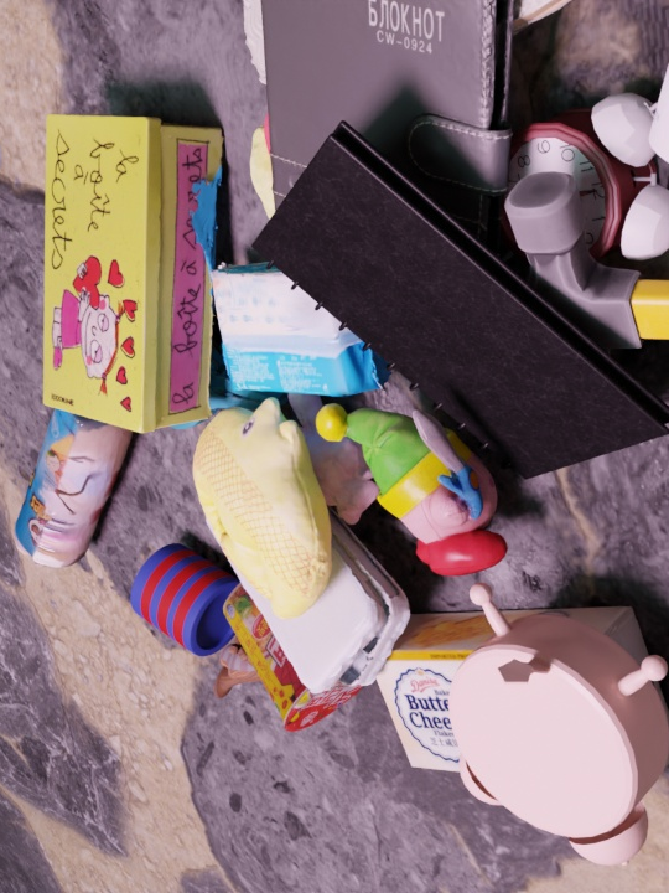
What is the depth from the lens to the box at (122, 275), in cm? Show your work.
Opposite edges: (134, 116), (124, 430)
Real size across the line of sight ≈ 23.2 cm
Size in the image = √((134 - 124)² + (430 - 116)²) = 314 px
Focal length ≈ 1140 px
Depth = focal length · real size / size in the image = 1140 · 23.2 / 314 = 84.2 cm
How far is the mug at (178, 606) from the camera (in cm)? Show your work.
Opposite edges: (136, 574), (234, 637)
Real size across the line of sight ≈ 10.5 cm
Size in the image = √((234 - 136)² + (637 - 574)²) = 117 px
Depth = focal length · real size / size in the image = 1140 · 10.5 / 117 = 102.3 cm
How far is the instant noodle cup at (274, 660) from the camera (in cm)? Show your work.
Opposite edges: (223, 604), (341, 705)
Real size across the line of sight ≈ 12.6 cm
Size in the image = √((341 - 223)² + (705 - 604)²) = 155 px
Depth = focal length · real size / size in the image = 1140 · 12.6 / 155 = 92.7 cm
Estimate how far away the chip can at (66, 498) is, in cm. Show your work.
Opposite edges: (94, 420), (46, 566)
Real size across the line of sight ≈ 14.3 cm
Size in the image = √((94 - 46)² + (566 - 420)²) = 154 px
Depth = focal length · real size / size in the image = 1140 · 14.3 / 154 = 105.9 cm
